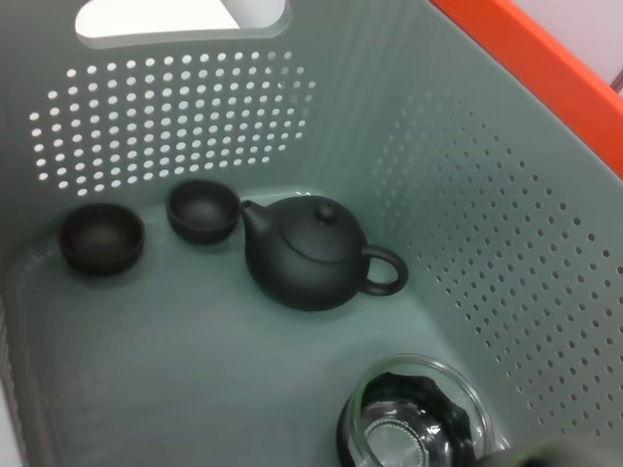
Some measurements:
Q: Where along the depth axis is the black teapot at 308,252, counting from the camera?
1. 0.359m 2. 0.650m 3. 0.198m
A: 1.
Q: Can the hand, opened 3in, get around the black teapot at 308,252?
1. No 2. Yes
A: 1.
